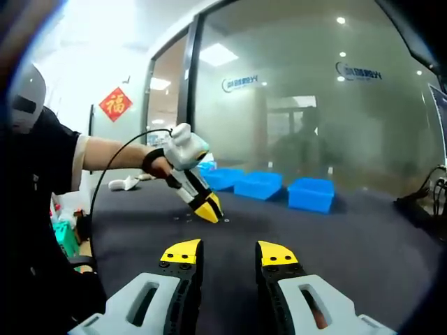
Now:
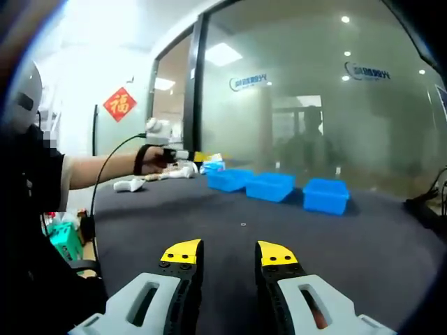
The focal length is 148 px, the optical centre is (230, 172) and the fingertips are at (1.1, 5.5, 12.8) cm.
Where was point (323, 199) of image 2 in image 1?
[308, 198]
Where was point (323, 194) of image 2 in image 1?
[309, 192]
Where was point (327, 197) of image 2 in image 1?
[313, 196]
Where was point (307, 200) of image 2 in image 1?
[292, 198]
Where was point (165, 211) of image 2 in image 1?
[159, 209]
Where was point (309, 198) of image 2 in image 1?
[293, 196]
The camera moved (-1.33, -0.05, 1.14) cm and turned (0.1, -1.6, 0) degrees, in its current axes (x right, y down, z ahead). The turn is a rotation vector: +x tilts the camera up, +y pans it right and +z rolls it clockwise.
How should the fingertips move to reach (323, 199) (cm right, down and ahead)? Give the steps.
In image 1: (308, 198)
Lens distortion: large, but it mostly cancels out here
Without the rotation = (308, 198) rotated by (-0.1, 1.6, 0) degrees = (313, 199)
Disparity in x = 313 - 323 = -10 px
Pixels from centre = 313 - 230 = 83 px
Depth = (focal length · move right - pixels from centre · move ahead) / disparity = (148 · (-1.33) - 83 · 1.14) / (-10) = (-196.84 - 94.62) / (-10) = -291.46 / (-10) = 29.1 cm
Right of the camera ≈ 21.5 cm
Down from the camera ≈ 6.5 cm
From the fingertips = (right, down, depth) - fingertips = (21.5, 6.5, 29.1) - (1.1, 5.5, 12.8) = (20.4, 1.0, 16.3) cm
Between the fingers? no
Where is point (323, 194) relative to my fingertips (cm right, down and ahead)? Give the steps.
In image 1: (309, 192)
Lens distortion: too large to triangulate
Depth by eye ≈ 29.3 cm
Right of the camera ≈ 21.7 cm
Down from the camera ≈ 5.2 cm
From the fingertips = (right, down, depth) - fingertips = (21.7, 5.2, 29.3) - (1.1, 5.5, 12.8) = (20.6, -0.3, 16.5) cm
Between the fingers? no
